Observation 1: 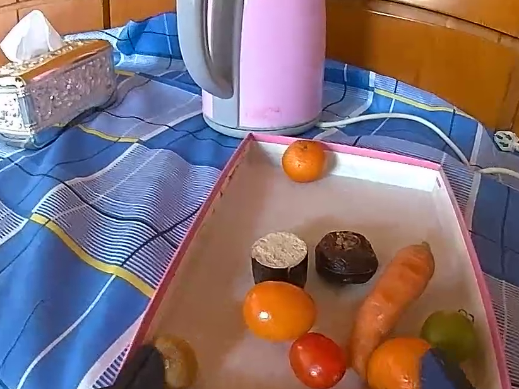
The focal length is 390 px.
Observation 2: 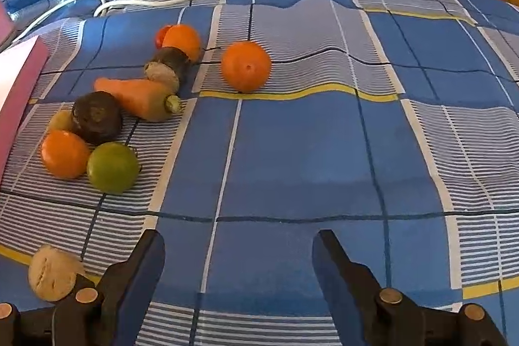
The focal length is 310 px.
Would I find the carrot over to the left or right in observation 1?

right

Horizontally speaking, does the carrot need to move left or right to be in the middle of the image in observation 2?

right

